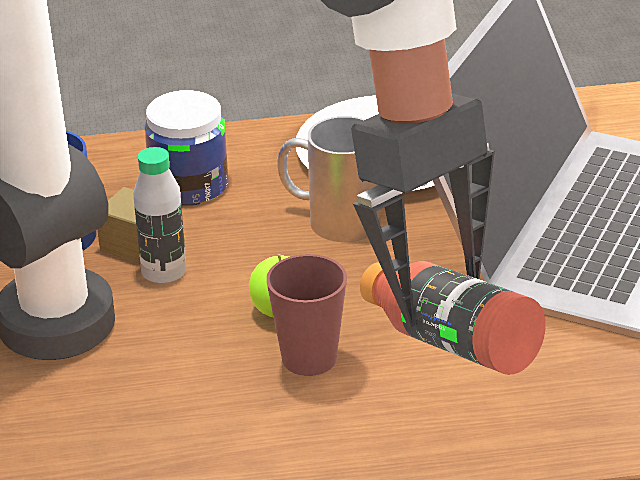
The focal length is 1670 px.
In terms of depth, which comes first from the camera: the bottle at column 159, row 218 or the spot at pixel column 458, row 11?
bottle at column 159, row 218
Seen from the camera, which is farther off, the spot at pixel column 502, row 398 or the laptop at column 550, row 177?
laptop at column 550, row 177
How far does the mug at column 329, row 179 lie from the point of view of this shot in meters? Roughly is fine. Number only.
1.7
